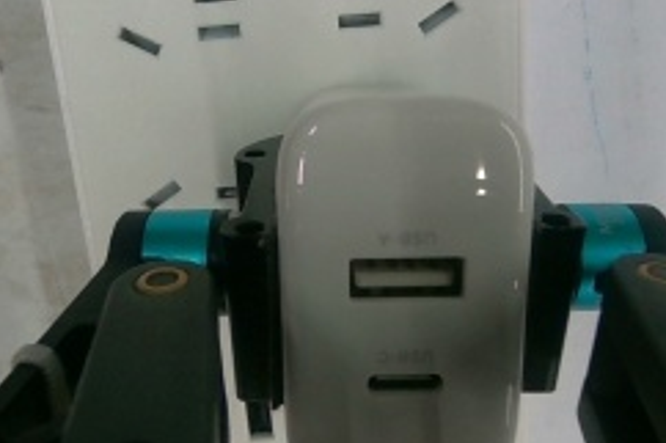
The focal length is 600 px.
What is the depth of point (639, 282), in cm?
7.5
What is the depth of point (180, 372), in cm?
6.1
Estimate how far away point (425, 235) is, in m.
0.080
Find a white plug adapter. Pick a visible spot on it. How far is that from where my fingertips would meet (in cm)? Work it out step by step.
Where the fingertips would meet: at (376, 251), depth ≈ 11.2 cm
White plug adapter: at (405, 166), depth ≈ 7.8 cm
Ahead = object depth − fingertip depth = 7.8 − 11.2 = -3.4 cm
Right of the fingertips ≈ 0.1 cm
Down from the fingertips ≈ -1.3 cm
Straight-line distance = √(ahead² + right² + down²) = √((-3.4)² + 0.1² + (-1.3)²) = 3.6 cm
